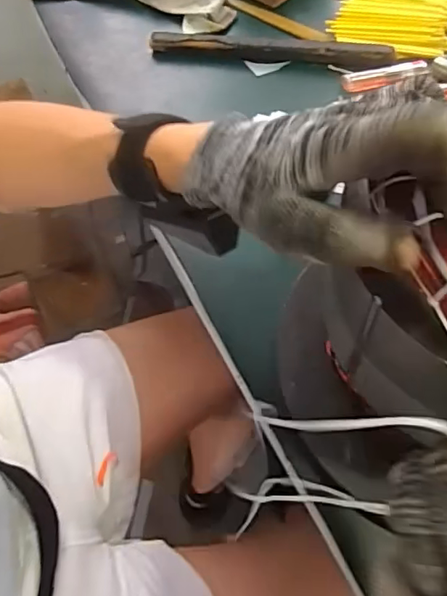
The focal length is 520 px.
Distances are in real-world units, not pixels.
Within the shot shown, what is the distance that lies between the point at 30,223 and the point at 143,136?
63.2cm

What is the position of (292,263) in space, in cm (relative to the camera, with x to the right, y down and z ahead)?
(5.2, -3.4, 40.8)

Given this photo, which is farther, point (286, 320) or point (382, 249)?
point (286, 320)

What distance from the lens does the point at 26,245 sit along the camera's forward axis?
34.23 inches

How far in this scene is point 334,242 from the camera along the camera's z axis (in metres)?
0.204

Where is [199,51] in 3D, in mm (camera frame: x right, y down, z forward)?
(-27, -274, 517)

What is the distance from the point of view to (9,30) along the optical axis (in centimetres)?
95.1

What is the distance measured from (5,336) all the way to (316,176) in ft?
1.696

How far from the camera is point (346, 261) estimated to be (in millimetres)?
208

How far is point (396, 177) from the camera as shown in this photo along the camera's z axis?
219 millimetres

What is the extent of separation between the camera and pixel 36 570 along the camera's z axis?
0.470 m

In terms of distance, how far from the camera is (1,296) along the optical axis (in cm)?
66.4

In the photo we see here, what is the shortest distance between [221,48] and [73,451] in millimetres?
430

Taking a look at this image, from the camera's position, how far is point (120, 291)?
1.172 metres

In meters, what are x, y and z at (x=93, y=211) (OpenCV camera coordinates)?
(-0.222, -0.159, 0.863)

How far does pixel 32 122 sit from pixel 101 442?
0.337 m

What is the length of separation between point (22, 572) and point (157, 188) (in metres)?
0.340

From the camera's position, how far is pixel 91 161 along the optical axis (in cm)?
29.5

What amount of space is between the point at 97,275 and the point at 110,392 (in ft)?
1.454
